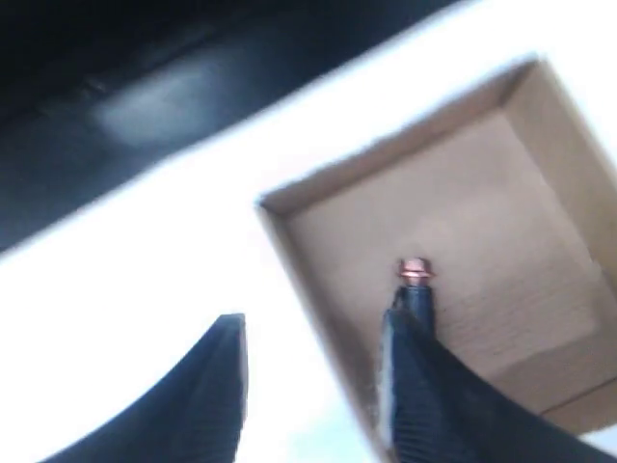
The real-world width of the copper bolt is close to 2 cm.
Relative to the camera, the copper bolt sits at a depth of 32 cm.
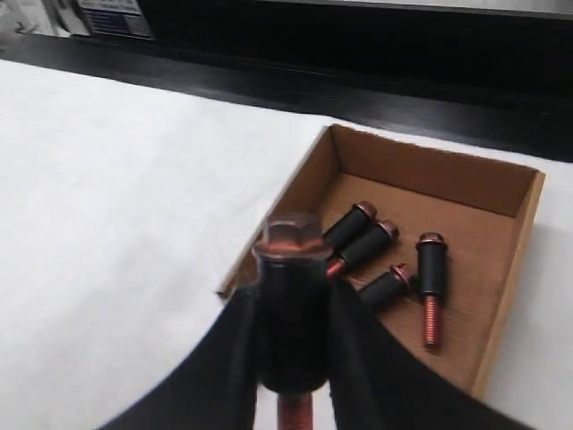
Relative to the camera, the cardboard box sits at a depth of 30 cm.
